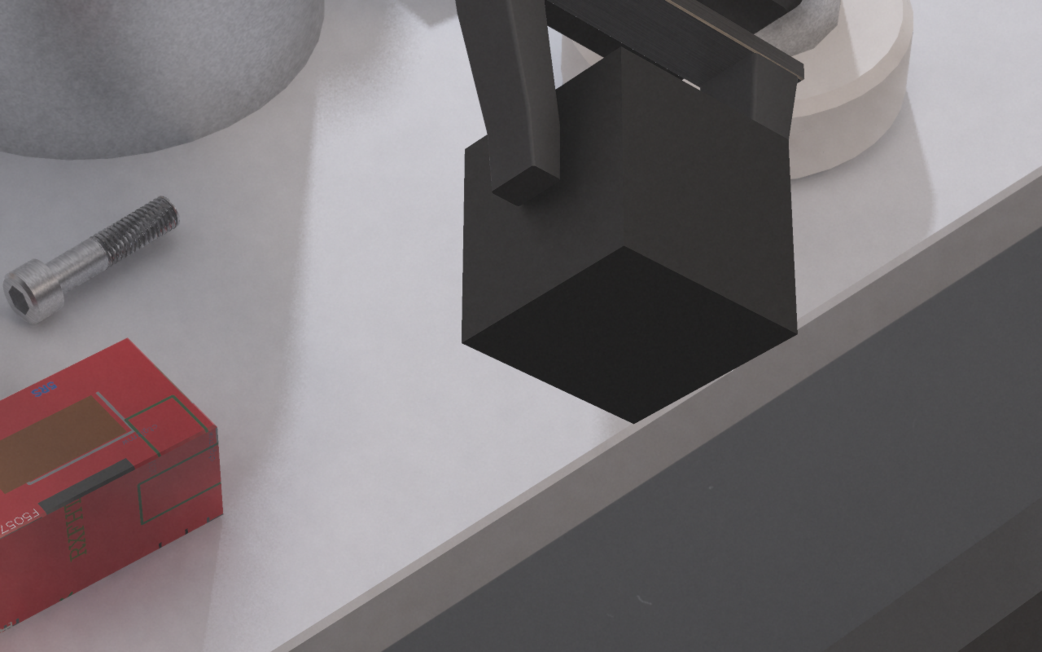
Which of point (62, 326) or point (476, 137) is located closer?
point (62, 326)

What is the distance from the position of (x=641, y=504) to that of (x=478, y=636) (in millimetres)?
135

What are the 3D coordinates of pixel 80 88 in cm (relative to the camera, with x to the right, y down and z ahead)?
(-14.7, -7.9, 109.2)

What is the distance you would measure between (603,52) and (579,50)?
24.5cm

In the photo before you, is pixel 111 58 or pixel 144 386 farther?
pixel 111 58

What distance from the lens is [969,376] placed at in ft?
6.311

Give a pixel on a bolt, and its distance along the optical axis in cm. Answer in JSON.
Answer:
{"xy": [85, 261], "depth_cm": 105.7}

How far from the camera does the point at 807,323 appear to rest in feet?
3.490

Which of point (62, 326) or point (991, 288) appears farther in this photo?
point (991, 288)

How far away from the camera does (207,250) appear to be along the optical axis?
1.082 m

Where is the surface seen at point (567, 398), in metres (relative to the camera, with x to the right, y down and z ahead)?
(0.015, 0.023, 1.033)

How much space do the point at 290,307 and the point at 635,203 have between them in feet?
1.032

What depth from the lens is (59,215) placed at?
1093 mm

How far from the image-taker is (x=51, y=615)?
964 mm

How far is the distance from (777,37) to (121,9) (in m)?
0.218

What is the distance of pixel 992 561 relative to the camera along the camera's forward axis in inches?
29.94

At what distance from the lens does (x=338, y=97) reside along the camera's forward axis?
1141 millimetres

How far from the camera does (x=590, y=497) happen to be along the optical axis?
1.029 metres
